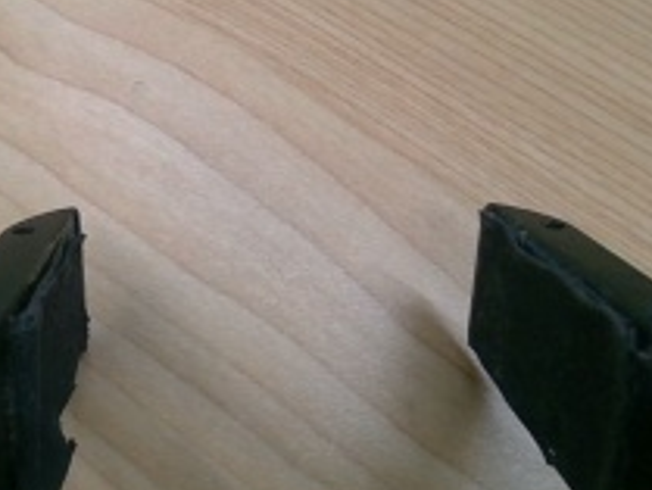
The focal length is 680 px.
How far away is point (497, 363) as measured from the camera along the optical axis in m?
0.092

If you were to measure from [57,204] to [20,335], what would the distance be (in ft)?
0.183

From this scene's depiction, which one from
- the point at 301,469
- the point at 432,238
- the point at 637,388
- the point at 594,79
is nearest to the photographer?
the point at 637,388

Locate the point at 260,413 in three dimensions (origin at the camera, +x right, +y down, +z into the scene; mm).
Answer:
(-10, 26, 105)

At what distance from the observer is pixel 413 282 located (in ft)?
0.393

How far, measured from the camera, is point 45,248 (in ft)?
0.249

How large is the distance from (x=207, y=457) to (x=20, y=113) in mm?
70

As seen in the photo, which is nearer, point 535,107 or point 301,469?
point 301,469

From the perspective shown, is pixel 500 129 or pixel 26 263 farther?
pixel 500 129

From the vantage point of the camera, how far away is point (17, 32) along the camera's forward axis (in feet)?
0.413

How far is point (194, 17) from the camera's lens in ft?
0.444

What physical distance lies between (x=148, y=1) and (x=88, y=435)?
0.286ft

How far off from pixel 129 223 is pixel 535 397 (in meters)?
0.068

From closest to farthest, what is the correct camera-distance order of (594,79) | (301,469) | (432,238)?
(301,469)
(432,238)
(594,79)

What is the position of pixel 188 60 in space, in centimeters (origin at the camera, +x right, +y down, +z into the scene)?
(-2.7, -3.7, 13.0)

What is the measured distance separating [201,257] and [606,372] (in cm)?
6.5

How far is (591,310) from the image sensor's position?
0.074 meters

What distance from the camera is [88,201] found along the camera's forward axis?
114 mm

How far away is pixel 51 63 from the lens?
0.408ft

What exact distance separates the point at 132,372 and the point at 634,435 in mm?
68

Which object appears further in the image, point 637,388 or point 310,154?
point 310,154

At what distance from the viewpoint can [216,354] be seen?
4.24 inches

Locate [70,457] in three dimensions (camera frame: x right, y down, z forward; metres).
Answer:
(-0.037, 0.030, 0.094)
